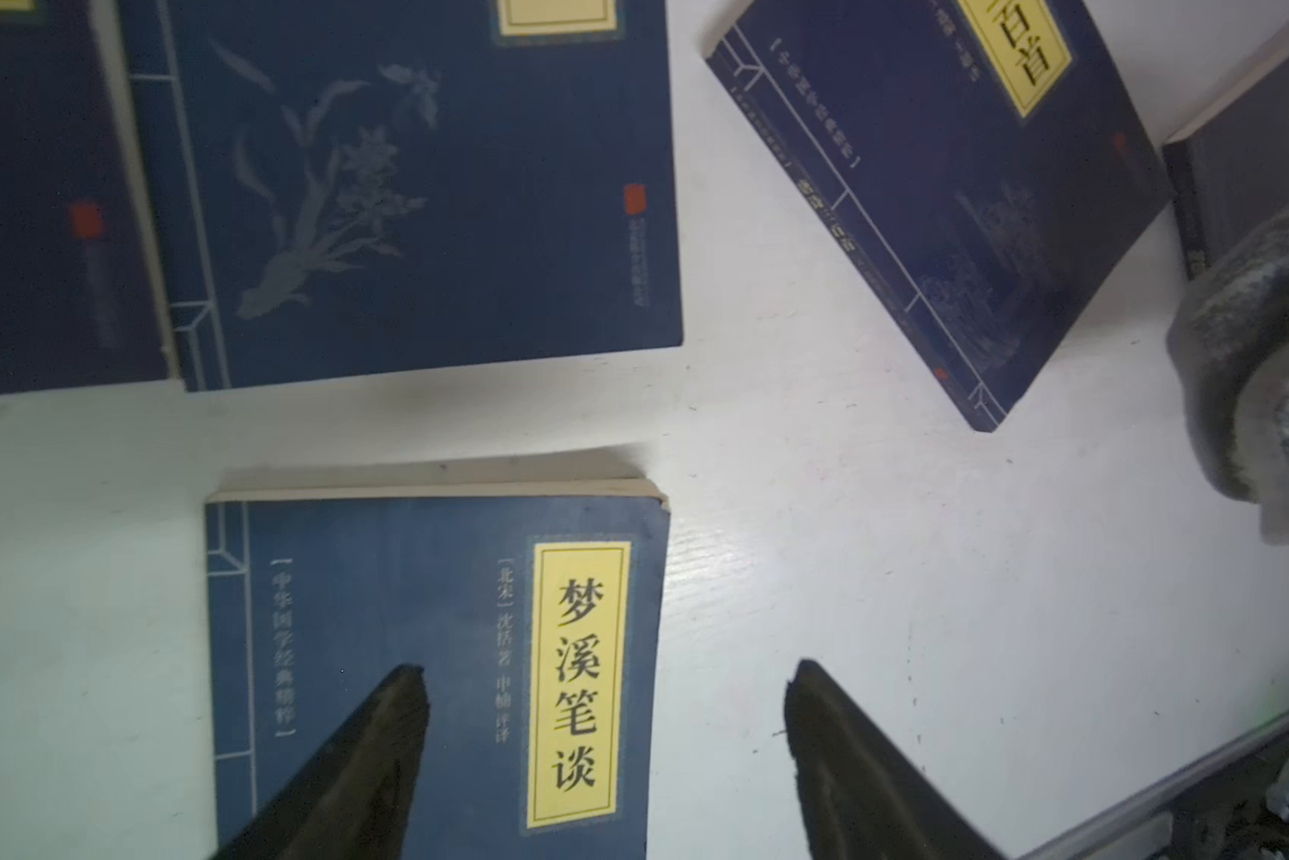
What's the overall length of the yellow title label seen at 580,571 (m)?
0.097
